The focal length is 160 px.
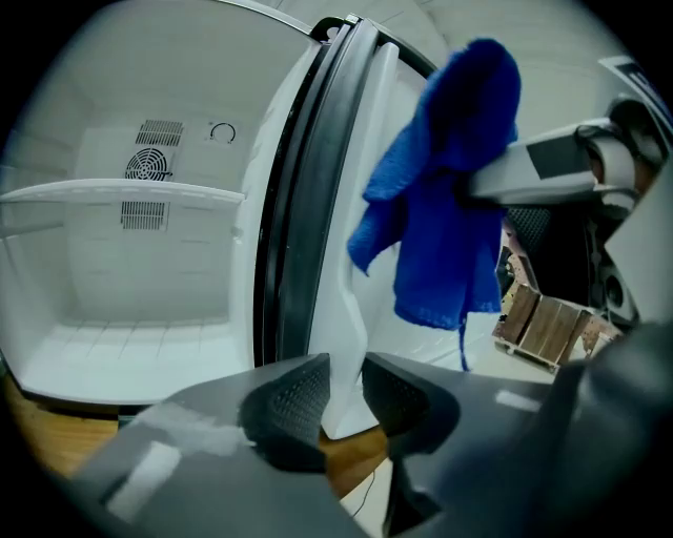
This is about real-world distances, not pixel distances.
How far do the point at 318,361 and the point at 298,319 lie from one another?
1.38 inches

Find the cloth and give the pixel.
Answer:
(452, 211)

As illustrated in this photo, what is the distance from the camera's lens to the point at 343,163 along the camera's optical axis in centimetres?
9.2

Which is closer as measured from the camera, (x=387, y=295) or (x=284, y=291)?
(x=284, y=291)

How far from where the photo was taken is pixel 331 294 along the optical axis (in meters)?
0.101

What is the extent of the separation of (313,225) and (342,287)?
4.2 cm

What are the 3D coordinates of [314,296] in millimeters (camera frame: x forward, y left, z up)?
(112, 20, -17)

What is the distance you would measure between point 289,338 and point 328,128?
147 mm

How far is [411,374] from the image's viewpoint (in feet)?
0.205

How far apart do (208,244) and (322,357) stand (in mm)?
305

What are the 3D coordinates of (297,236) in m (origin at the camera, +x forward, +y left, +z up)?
(0.094, 0.028, 0.022)

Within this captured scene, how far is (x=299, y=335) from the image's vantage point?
11.5 centimetres

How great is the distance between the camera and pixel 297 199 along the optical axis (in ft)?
0.292

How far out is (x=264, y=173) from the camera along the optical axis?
0.360 ft

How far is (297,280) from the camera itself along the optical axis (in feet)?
0.335

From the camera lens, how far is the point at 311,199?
9.0 cm

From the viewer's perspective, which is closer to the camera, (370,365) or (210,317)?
(370,365)

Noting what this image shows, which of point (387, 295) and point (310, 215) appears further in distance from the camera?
point (387, 295)
